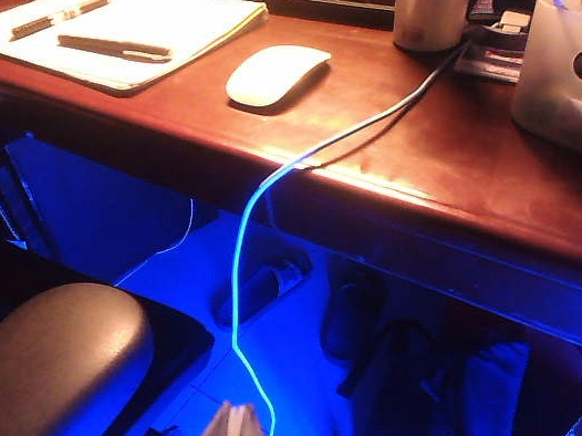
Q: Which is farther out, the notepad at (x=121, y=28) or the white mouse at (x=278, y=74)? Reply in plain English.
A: Comparing the white mouse at (x=278, y=74) and the notepad at (x=121, y=28), the more distant object is the notepad.
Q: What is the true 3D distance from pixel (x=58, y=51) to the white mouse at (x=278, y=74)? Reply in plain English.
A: Pixel (x=58, y=51) and the white mouse at (x=278, y=74) sit about 24.7 centimetres from each other.
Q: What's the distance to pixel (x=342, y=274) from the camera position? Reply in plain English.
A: The distance from the camera to pixel (x=342, y=274) is 140.8 centimetres.
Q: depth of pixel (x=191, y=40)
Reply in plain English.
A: The z-distance from the camera to pixel (x=191, y=40) is 50.5 centimetres.
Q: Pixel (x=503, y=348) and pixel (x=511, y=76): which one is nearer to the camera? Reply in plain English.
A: Out of pixel (x=503, y=348) and pixel (x=511, y=76), closest to the camera is pixel (x=511, y=76).
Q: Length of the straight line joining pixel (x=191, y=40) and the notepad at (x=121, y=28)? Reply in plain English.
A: Measured point to point, pixel (x=191, y=40) and the notepad at (x=121, y=28) are 9.6 centimetres apart.
